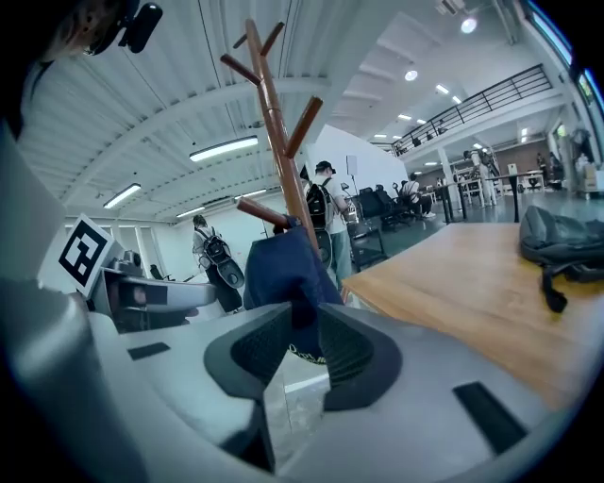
Query: Tell me the distance from the viewpoint to the rack near x=278, y=131. Report lengths in feet.
Result: Depth: 0.6 ft.
Query: Tell me the distance from the viewpoint to the spot at pixel x=316, y=221. Report lengths in feet.
Result: Depth: 4.6 ft.
Query: Tell me the distance from the viewpoint to the spot at pixel x=202, y=190. Report lengths in feet.
Result: Depth: 12.4 ft.
Query: Tell me the distance from the viewpoint to the spot at pixel x=228, y=215. Report lengths in feet.
Result: Depth: 16.3 ft.
Query: Tell me the distance from the viewpoint to the spot at pixel x=265, y=158. Report lengths in feet.
Result: Depth: 11.2 ft.
Query: Tell me the distance from the viewpoint to the spot at pixel x=215, y=184. Report lengths in feet.
Result: Depth: 12.5 ft.
Query: i need the depth for the spot at pixel x=343, y=150
Report lengths in feet.
Result: It's roughly 11.8 ft from the lens.
Query: Estimate the real-world distance between the spot at pixel x=343, y=150 and the rack near x=278, y=131. Report lengths in feet.
Result: I'd say 14.0 ft.
